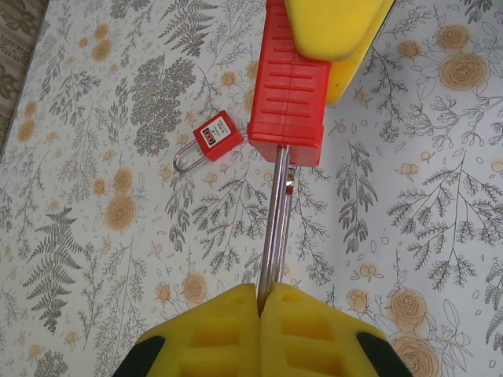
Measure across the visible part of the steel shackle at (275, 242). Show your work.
Actual size ~ 4.1 cm
Edges: (268, 295), (288, 147)
Apparent size = sqrt((288 - 268)**2 + (295 - 147)**2) = 149 px
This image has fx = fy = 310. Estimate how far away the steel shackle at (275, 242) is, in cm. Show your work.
Distance = focal length * actual size / apparent size = 310 * 4.1 / 149 = 8.5 cm
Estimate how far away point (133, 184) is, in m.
0.386
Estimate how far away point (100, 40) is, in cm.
49.4
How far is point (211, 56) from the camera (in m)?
0.400
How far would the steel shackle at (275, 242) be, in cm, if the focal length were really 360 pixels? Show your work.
Distance = focal length * actual size / apparent size = 360 * 4.1 / 149 = 9.9 cm
